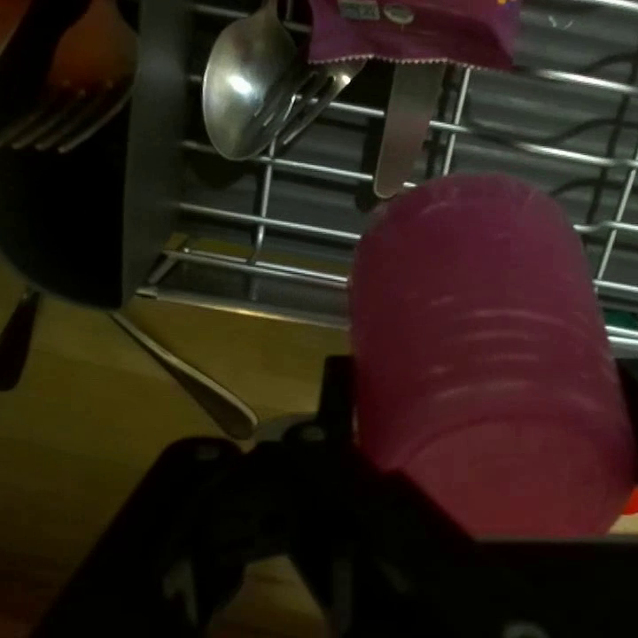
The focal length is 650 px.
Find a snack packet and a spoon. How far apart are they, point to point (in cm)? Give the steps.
Snack packet: at (458, 32), depth ≈ 25.4 cm
Spoon: at (253, 47), depth ≈ 29.0 cm
Difference across the image ≈ 8.6 cm
Depth difference = 29.0 − 25.4 = 3.6 cm
Straight-line distance = √(difference across the image² + depth difference²) = √(8.6² + 3.6²) = 9.3 cm
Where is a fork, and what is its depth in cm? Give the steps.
Pixel: (84, 98)
Edges: (48, 70), (115, 115)
Size in the image = √((115 − 48)² + (115 − 70)²) = 81 px
Real size ≈ 2.5 cm
Depth = focal length × real size ÷ size in the image = 650 × 2.5 ÷ 81 = 20.1 cm
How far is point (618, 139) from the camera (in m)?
0.334
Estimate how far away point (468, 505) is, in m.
0.142
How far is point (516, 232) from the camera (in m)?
0.163
